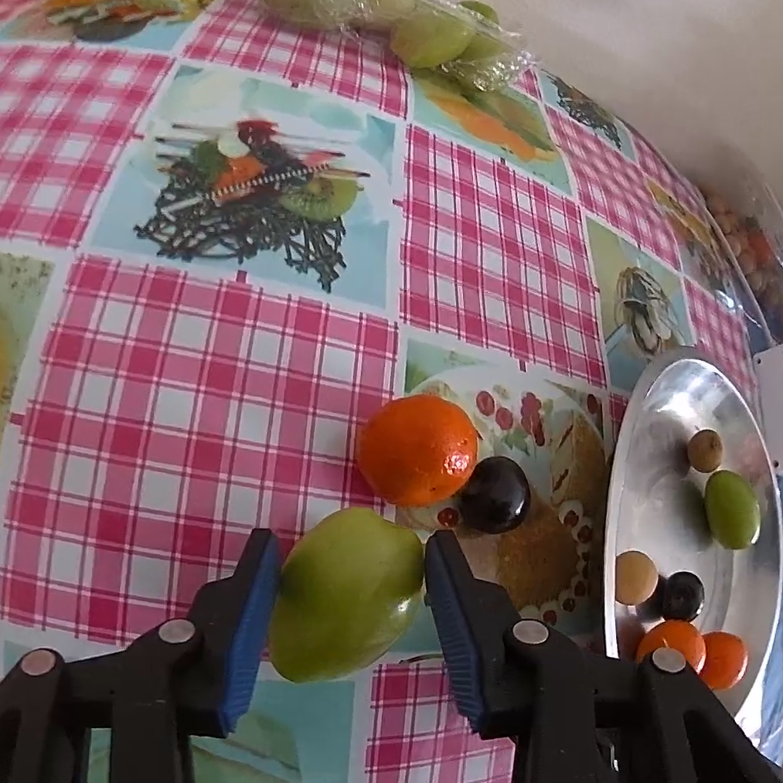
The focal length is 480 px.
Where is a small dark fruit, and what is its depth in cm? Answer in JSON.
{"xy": [495, 498], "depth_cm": 15.6}
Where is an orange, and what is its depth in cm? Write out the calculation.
Location: (418, 446)
Endpoints: (372, 487), (465, 413)
Apparent size = √((465 - 372)² + (487 - 413)²) = 119 px
True size ≈ 3.6 cm
Distance = focal length · true size / apparent size = 480 · 3.6 / 119 = 14.5 cm
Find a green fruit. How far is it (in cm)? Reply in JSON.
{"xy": [349, 582], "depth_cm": 11.2}
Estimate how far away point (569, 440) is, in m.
0.201
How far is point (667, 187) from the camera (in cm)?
35.0
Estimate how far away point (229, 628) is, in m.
0.083
